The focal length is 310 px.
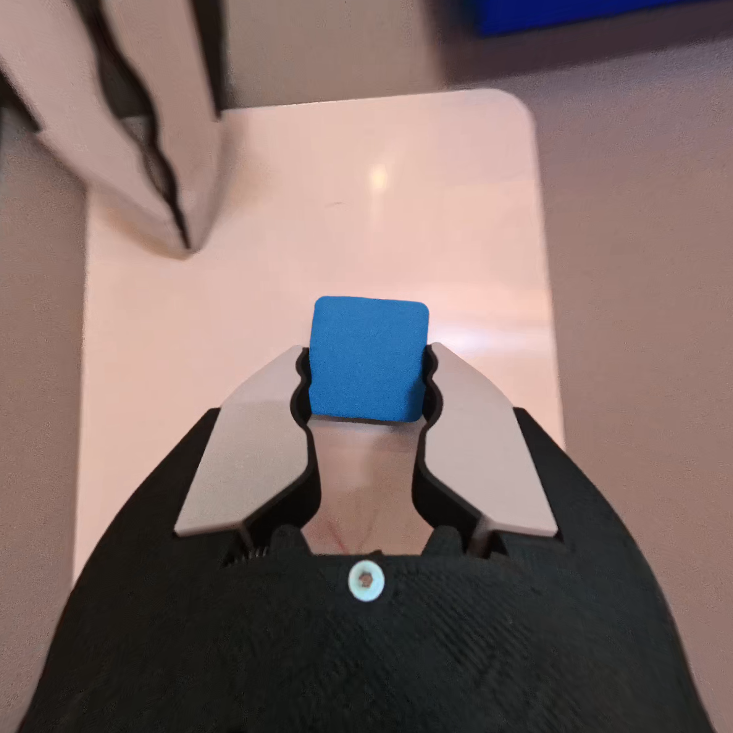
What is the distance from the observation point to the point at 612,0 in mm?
149

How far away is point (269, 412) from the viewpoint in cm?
9.0

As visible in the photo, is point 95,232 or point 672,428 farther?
point 95,232

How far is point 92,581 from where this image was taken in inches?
2.09

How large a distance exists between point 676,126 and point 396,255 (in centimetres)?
15.1

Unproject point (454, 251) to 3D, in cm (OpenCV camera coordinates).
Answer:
(4.3, -5.7, 15.2)

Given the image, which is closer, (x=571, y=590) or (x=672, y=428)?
(x=571, y=590)

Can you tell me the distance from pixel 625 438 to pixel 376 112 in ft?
0.658

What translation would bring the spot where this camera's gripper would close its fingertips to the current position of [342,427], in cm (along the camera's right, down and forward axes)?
(-1.2, 3.6, 0.2)

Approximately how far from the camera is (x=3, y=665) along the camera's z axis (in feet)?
0.475

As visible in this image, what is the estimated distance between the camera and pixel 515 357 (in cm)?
14.6

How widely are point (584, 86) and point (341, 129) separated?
12.5 centimetres

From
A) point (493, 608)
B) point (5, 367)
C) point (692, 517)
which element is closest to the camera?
point (493, 608)

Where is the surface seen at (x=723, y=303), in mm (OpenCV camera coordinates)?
(166, -29, 143)

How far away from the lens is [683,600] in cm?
13.3

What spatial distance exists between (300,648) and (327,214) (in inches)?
6.42

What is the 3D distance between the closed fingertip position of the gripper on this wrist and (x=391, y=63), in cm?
15.4

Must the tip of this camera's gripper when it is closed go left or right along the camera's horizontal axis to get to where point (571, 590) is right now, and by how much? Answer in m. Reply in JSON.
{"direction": "right", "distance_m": 0.034}

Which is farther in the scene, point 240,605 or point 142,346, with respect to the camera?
point 142,346

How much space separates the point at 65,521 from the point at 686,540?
0.943 ft

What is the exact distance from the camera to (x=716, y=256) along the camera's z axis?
14.5cm

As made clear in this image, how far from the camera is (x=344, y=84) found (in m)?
0.163

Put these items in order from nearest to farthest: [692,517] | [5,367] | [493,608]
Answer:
[493,608] < [692,517] < [5,367]

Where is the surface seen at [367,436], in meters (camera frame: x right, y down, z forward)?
(0.001, 0.033, 0.146)

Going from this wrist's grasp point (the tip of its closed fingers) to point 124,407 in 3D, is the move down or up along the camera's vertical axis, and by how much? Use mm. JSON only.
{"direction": "down", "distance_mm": 28}

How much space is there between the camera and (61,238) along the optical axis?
0.535 ft

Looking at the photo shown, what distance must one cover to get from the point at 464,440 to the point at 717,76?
232mm
